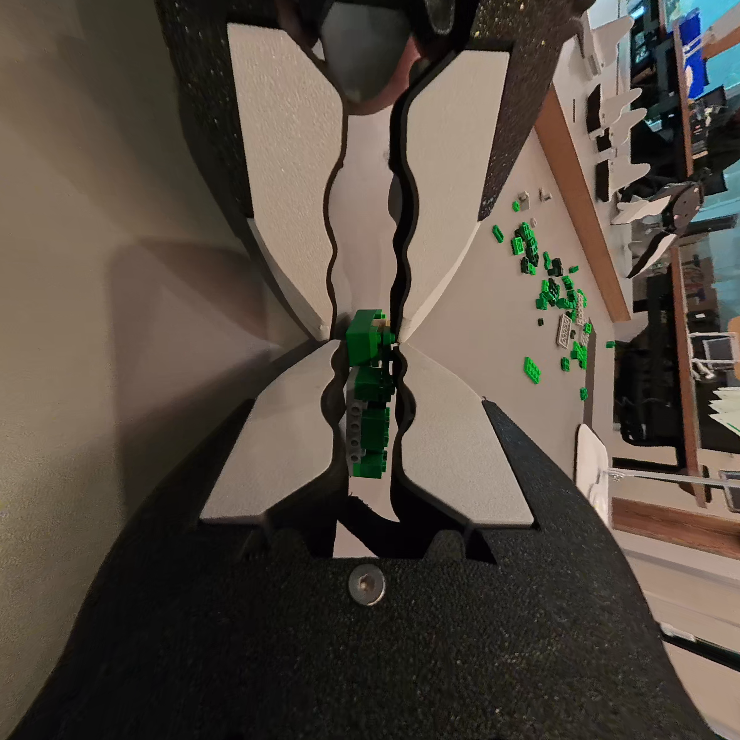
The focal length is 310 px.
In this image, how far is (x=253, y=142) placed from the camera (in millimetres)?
82

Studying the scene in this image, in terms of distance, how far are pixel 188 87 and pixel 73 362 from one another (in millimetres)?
79

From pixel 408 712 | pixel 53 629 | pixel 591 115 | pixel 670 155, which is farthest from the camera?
pixel 670 155

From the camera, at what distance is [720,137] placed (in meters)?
2.370

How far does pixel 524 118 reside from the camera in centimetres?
8.8

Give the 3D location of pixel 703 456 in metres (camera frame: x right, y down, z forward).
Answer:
(2.918, 0.754, 2.716)

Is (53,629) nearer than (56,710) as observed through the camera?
No

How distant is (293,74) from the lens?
76 mm

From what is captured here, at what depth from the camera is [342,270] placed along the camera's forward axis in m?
0.161

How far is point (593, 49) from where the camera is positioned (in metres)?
0.452

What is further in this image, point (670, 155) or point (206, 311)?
point (670, 155)

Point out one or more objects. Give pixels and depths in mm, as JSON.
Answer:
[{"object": "green-and-grey lego sub-assembly", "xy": [370, 420], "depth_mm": 128}]

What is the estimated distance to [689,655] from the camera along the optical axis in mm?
2409

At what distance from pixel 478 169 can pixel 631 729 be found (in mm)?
118

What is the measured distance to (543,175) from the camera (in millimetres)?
396

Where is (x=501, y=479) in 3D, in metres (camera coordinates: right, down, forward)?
(0.030, 0.025, 0.071)

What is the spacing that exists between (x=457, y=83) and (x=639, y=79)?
4519 mm

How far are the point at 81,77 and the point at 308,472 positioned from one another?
137mm
